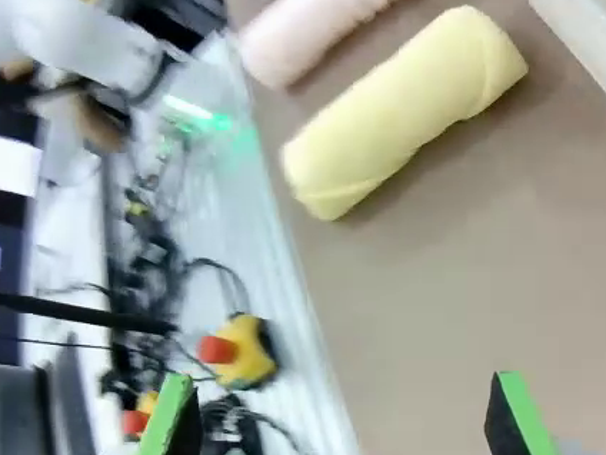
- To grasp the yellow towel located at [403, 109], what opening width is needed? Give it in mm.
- About 73 mm.
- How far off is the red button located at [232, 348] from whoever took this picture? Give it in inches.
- Approximately 25.6 in.
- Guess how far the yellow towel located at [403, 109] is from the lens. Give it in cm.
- Estimated at 37.9 cm.
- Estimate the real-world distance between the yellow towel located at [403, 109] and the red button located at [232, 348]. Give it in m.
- The distance is about 0.406 m.
